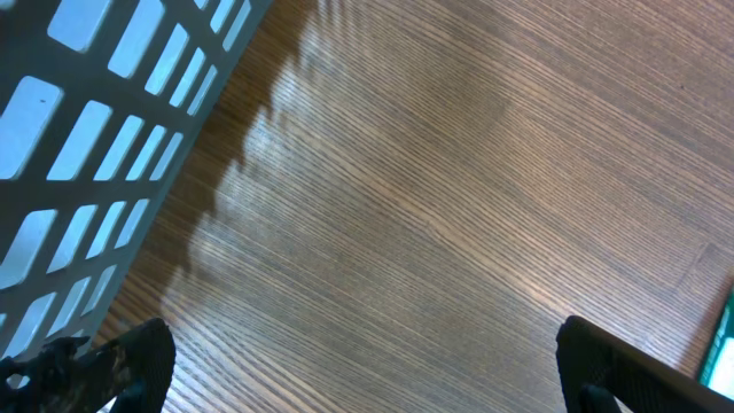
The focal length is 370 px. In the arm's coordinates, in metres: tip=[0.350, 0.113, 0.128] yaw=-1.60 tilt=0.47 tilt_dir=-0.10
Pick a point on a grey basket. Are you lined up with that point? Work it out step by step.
Grey basket: pixel (118, 64)
Going straight down, the gripper lands at: (358, 264)
Offset right in the image ≈ -0.087 m
Offset up in the image ≈ 0.085 m
Image right, in the arm's axes = (cos(yaw), sin(yaw)) = (cos(-1.60), sin(-1.60)) = (-0.029, -1.000)
Image up, in the arm's axes = (-sin(yaw), cos(yaw)) = (1.000, -0.029)
Move = offset right × image right + offset up × image up = -0.087 × (-0.029, -1.000) + 0.085 × (1.000, -0.029) = (0.088, 0.085) m
New position = tip + move = (0.350, 0.113) + (0.088, 0.085) = (0.438, 0.198) m
Length of the move = √(0.088² + 0.085²) = 0.122 m
Lined up (within 0.02 m)? 0.122 ≥ 0.02, so no
